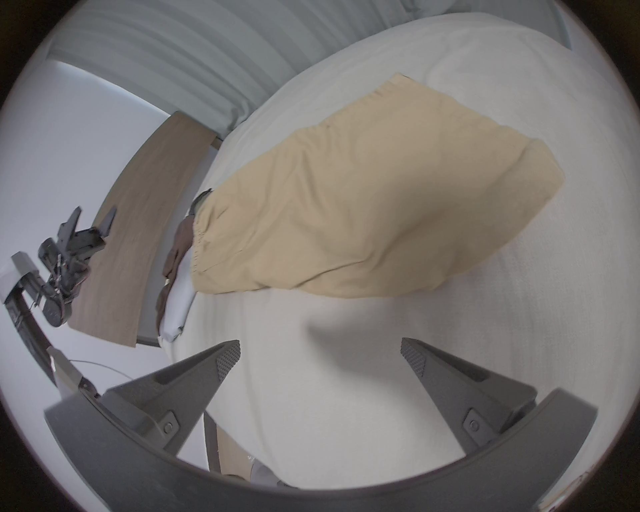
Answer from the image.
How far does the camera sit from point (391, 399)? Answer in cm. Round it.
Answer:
Approx. 9 cm
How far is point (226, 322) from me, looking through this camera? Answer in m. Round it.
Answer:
Approx. 0.23 m
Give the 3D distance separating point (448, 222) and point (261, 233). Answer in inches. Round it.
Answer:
Approx. 8 in
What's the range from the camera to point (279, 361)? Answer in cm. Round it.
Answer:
Approx. 16 cm
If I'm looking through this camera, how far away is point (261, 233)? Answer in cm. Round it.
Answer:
Approx. 21 cm
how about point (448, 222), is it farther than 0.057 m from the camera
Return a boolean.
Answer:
True
